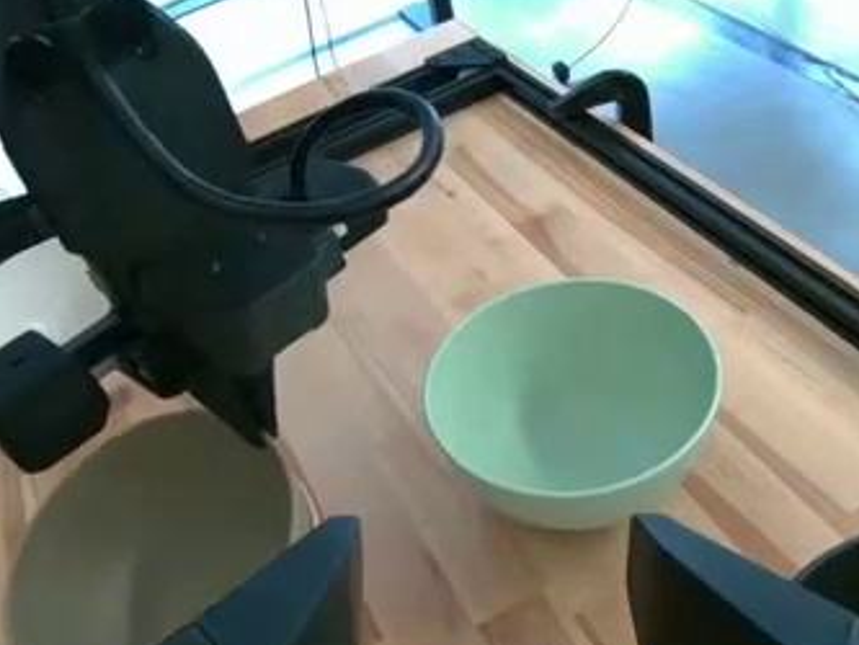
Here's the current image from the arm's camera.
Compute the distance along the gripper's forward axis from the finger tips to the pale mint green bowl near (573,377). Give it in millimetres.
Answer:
Roughly 376 millimetres.
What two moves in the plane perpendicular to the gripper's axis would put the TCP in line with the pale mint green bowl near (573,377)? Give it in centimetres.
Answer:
Right: 7.6 centimetres, down: 10.3 centimetres.
